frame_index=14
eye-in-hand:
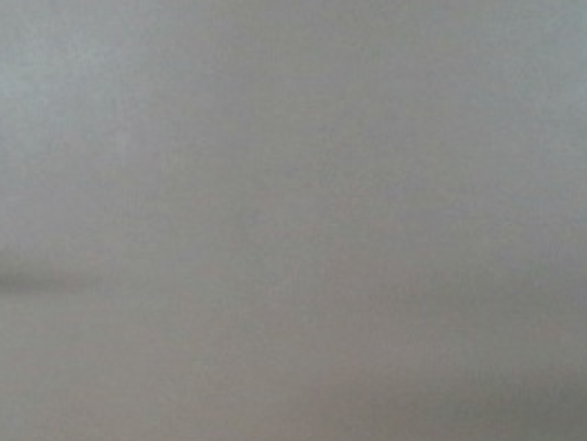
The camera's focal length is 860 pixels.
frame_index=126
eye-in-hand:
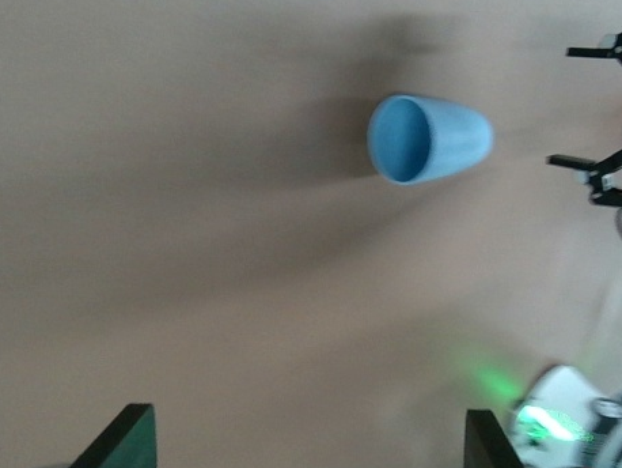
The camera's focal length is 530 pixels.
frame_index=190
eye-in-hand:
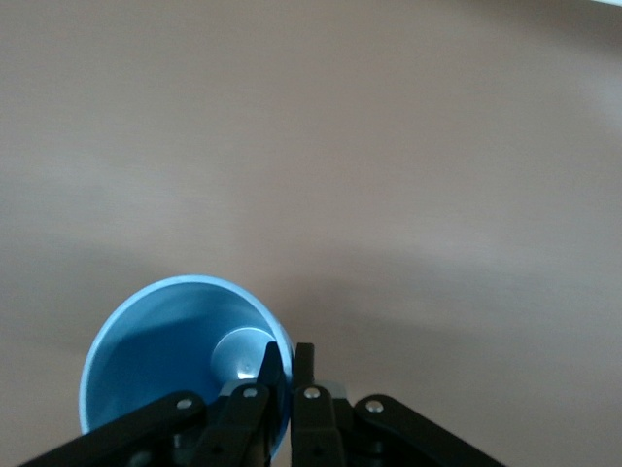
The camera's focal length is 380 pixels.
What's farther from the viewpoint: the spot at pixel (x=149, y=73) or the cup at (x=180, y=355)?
The spot at pixel (x=149, y=73) sits farther back.
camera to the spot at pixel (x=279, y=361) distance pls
I'd estimate 14.6cm.
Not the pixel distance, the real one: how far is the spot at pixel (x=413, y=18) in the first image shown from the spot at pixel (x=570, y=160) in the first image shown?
Around 15.7cm, point to point.
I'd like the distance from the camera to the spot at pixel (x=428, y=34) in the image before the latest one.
48.4cm, roughly.
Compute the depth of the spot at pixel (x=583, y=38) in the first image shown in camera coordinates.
I'd estimate 66.4cm.
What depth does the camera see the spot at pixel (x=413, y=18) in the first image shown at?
I'd estimate 65.4cm.
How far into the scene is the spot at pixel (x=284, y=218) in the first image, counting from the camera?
Approximately 65.7cm.
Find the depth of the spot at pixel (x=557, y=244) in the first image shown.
That's 67.2cm.
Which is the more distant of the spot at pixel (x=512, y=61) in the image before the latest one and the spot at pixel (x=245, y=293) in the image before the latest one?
Looks like the spot at pixel (x=512, y=61) in the image before the latest one.
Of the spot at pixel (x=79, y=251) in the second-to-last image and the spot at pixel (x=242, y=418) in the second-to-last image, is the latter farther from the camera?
Yes
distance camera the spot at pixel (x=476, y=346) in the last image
Approximately 31.6cm.
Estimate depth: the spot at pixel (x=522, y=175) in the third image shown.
Somewhere near 32.1cm.
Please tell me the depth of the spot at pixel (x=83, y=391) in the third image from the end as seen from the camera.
Close to 65.4cm.
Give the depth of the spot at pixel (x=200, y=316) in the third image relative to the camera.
The spot at pixel (x=200, y=316) in the third image sits about 18.8cm away.
